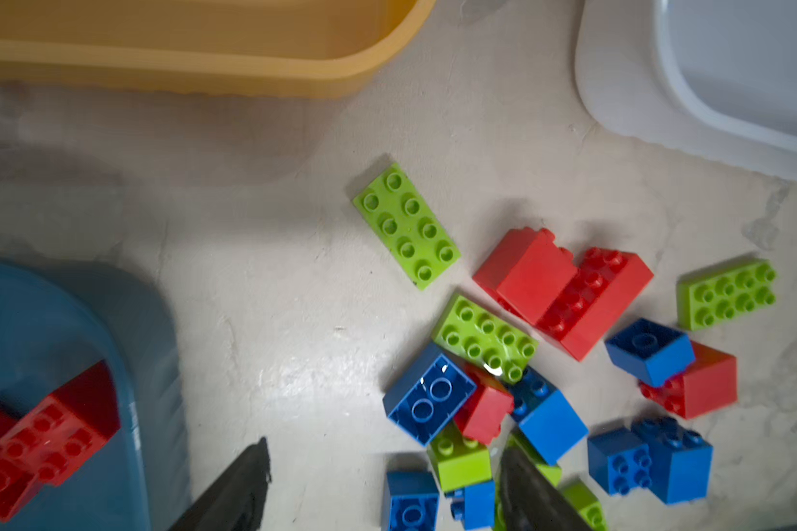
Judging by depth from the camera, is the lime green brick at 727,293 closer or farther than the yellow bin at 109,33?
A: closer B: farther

B: farther

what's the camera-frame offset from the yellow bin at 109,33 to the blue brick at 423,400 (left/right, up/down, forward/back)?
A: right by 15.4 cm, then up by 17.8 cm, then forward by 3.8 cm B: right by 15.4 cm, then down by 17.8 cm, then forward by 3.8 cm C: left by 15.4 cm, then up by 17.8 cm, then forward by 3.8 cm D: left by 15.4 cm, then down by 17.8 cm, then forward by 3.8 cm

B: right by 15.4 cm, then down by 17.8 cm, then forward by 3.8 cm

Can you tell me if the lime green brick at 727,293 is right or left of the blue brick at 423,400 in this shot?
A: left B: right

B: right

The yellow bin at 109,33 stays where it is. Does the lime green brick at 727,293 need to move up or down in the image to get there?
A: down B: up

B: up

